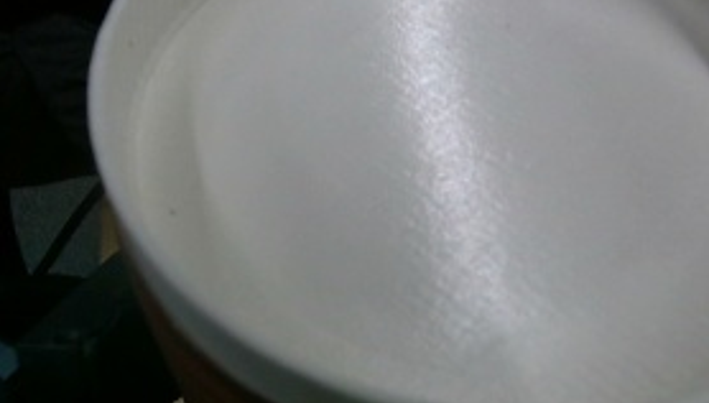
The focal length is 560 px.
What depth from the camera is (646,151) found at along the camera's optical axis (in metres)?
0.081

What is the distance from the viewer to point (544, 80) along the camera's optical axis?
0.283 ft

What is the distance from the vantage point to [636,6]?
9.2 cm

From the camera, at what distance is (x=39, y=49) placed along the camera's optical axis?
36.9 cm

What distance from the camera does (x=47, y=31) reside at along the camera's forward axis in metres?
0.373

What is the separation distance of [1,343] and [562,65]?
1.419 ft

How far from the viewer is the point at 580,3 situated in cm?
9.2

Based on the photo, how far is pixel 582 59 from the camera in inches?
3.47

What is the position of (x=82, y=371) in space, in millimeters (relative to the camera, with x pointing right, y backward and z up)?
(-32, -63, -20)

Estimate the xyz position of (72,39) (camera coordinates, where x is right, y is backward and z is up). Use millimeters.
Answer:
(-187, -373, 107)

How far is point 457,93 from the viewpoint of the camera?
0.084 meters

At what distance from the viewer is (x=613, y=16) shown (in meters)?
0.091

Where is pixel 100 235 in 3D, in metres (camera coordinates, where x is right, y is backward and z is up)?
(-0.227, -0.494, -0.031)

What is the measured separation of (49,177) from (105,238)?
0.086 meters
